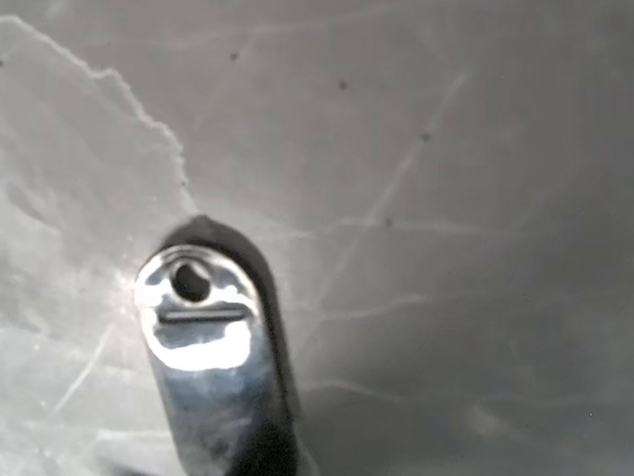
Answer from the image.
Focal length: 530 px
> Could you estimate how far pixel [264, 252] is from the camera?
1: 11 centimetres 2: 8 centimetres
2
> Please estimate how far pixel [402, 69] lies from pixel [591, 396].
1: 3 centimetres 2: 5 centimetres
2
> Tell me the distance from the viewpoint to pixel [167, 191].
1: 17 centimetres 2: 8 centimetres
2
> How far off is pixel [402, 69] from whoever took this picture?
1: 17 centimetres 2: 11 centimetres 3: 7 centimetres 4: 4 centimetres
3
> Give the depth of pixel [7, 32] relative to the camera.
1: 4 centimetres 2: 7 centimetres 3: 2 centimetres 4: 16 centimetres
2
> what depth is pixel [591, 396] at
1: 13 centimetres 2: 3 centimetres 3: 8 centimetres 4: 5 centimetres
3
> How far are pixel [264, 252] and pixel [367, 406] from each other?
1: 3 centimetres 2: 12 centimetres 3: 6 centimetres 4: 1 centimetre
1
